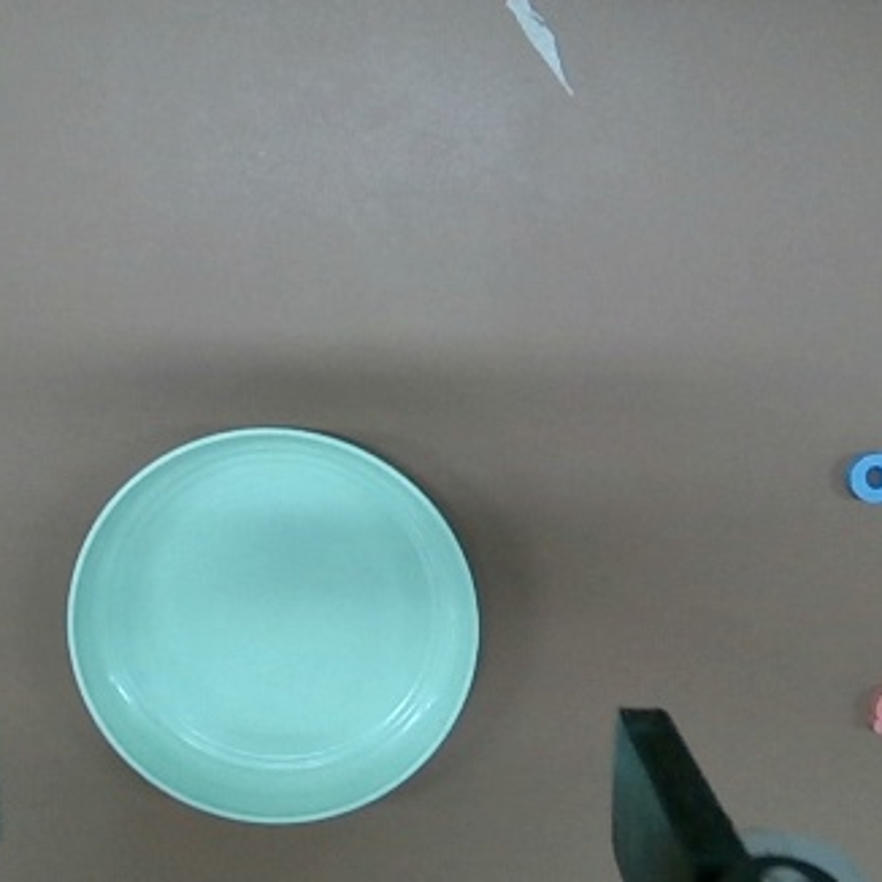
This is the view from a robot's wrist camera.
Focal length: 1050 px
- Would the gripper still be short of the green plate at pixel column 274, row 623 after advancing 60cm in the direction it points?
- No.
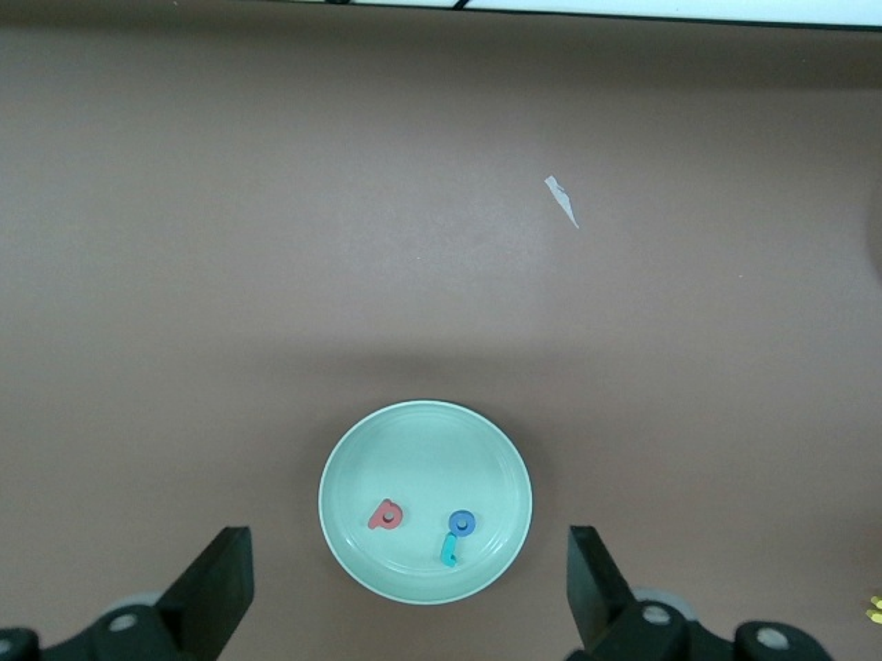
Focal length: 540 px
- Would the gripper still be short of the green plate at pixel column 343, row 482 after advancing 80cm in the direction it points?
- No.
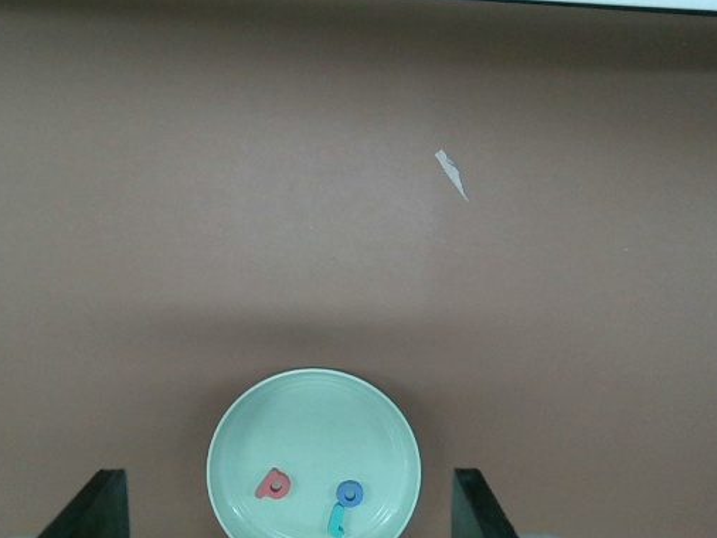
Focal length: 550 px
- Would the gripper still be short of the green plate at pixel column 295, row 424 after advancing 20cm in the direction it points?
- Yes.
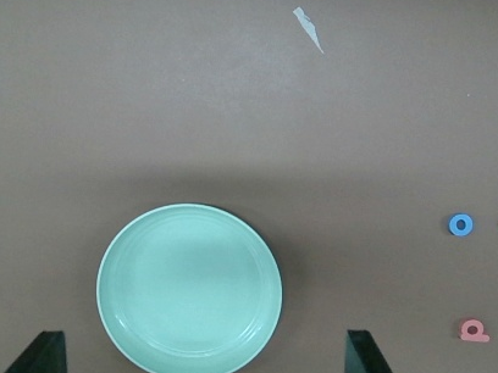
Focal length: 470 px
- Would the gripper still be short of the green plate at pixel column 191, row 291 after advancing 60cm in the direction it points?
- No.
